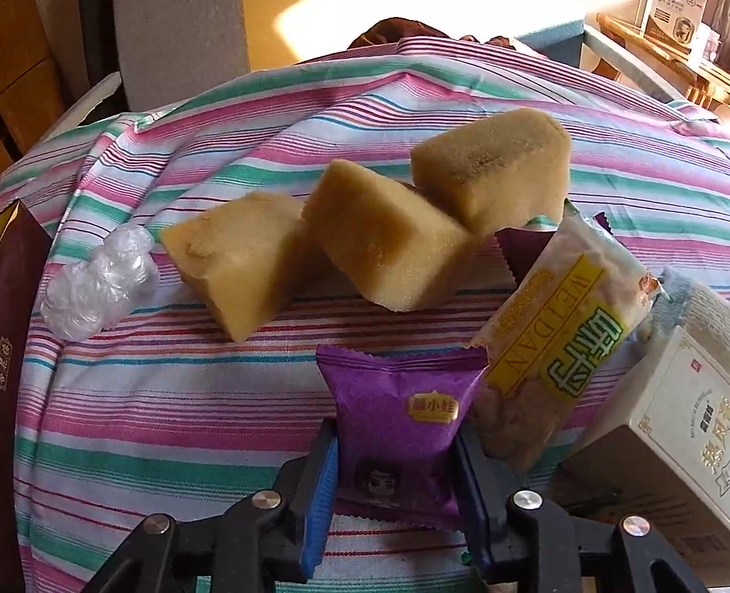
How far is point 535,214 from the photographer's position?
0.172m

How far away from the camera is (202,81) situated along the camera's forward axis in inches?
28.90

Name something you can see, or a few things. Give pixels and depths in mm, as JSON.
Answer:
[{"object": "cream box", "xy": [701, 452], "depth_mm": 70}, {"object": "purple snack packet", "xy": [403, 422], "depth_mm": 101}, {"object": "yellow-labelled snack bar", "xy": [560, 343], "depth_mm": 112}]

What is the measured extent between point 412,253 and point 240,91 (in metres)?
0.258

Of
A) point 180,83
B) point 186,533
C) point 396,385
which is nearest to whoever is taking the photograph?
point 186,533

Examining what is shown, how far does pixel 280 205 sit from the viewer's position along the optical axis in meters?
0.172

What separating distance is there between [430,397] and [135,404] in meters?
0.134

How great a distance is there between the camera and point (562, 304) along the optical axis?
116 mm

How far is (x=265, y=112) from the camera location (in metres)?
0.281

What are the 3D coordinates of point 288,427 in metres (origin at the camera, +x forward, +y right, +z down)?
(0.138, -0.031, 0.051)

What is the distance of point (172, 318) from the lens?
0.560 feet

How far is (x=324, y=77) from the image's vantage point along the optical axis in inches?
10.45

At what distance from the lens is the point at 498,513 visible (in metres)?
0.068

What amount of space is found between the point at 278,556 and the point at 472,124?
0.194 m

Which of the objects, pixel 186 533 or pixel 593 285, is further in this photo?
pixel 593 285

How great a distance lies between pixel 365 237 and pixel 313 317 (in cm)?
5.0

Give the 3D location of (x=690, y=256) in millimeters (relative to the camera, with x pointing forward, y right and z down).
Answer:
(178, 216, -34)

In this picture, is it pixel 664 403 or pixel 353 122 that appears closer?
pixel 664 403
